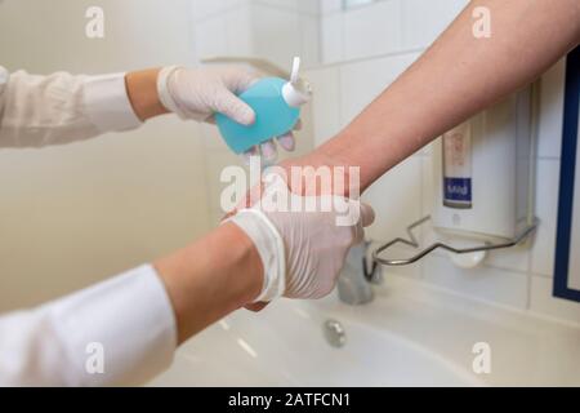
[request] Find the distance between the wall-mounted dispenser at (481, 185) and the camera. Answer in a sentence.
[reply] The depth is 60 cm.
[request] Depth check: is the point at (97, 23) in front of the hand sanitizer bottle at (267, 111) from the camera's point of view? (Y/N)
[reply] N
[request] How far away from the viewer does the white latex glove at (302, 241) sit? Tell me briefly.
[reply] Approximately 47 cm.
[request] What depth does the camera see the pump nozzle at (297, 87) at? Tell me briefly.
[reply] Roughly 56 cm.
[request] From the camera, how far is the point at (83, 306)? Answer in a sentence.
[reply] That's 39 cm.
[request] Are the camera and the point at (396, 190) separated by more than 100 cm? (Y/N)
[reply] N
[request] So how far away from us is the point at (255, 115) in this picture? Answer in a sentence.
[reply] I'd estimate 60 cm.
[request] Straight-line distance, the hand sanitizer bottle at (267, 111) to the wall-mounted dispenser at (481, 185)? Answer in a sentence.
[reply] They're about 25 cm apart.
